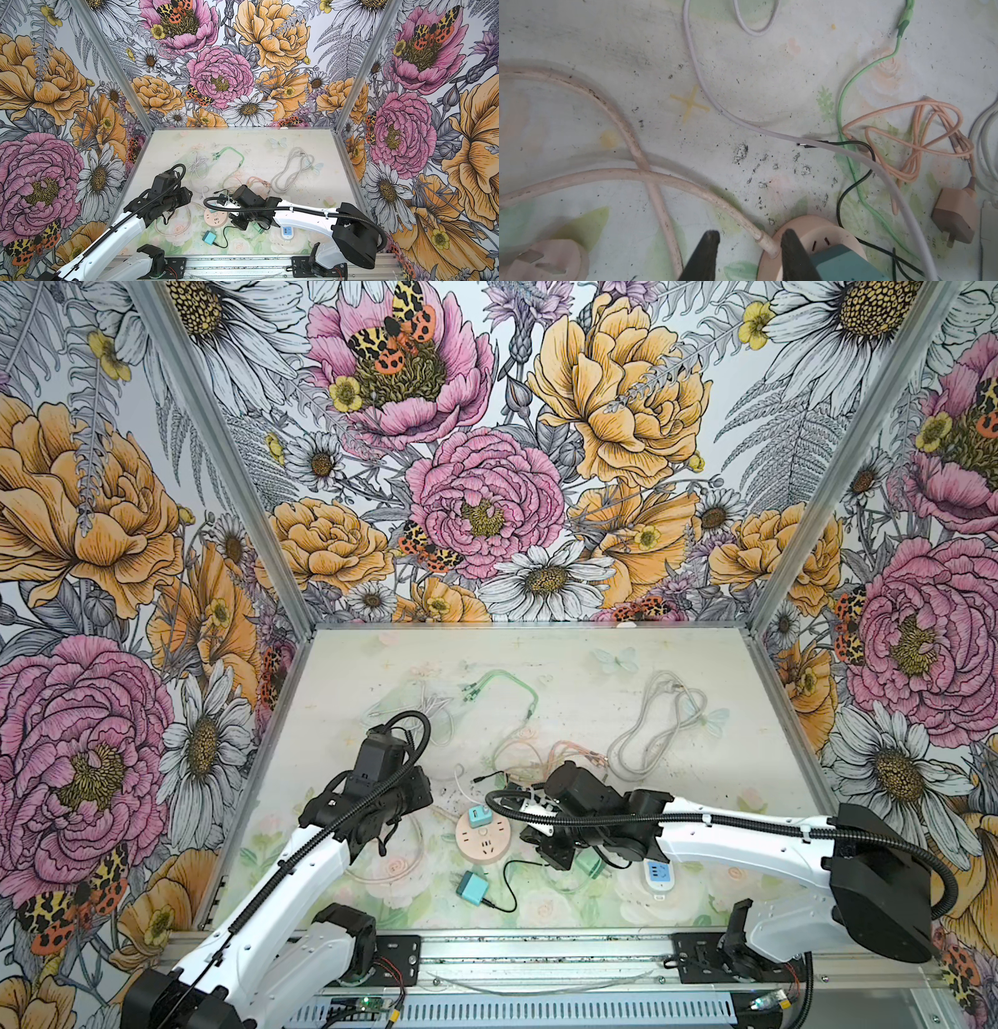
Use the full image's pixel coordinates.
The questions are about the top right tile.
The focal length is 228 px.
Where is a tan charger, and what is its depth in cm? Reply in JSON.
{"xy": [957, 217], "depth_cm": 26.5}
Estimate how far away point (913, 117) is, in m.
0.289
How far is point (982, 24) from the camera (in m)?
0.374
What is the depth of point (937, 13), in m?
0.331
